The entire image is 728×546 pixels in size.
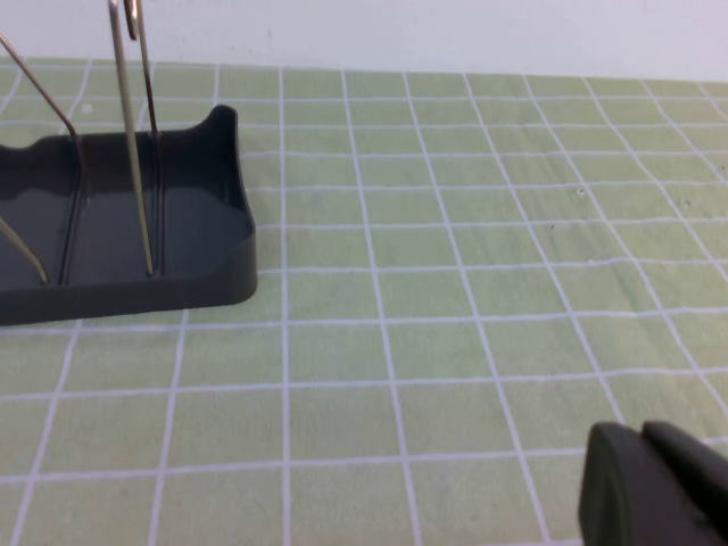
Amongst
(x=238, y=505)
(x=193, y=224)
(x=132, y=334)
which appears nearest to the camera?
(x=238, y=505)

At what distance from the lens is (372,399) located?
309mm

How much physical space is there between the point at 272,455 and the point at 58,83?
1.166ft

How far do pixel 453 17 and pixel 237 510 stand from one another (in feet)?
1.35

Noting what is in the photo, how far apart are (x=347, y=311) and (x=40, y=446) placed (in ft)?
0.49

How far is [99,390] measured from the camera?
0.990ft

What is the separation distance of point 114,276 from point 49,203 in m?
0.08

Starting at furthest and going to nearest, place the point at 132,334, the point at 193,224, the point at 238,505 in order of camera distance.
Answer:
the point at 193,224 → the point at 132,334 → the point at 238,505

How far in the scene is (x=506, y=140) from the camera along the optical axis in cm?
48.4

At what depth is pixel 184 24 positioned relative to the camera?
0.53 meters

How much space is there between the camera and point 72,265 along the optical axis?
359 mm

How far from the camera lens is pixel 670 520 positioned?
0.09 metres

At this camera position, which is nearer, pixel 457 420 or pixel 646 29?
pixel 457 420

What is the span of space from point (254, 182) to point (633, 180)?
0.808 ft

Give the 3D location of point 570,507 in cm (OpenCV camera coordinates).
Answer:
(8.3, 8.8, 27.7)

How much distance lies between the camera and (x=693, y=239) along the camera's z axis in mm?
414

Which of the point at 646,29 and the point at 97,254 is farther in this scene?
the point at 646,29

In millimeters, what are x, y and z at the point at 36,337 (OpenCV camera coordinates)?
(-150, 23, 322)

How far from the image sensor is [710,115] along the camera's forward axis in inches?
20.90

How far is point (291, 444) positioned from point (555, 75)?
1.343 feet

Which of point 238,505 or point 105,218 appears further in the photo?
point 105,218

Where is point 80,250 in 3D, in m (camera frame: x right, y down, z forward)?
(-0.149, -0.020, 0.368)

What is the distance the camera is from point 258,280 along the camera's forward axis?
1.182ft
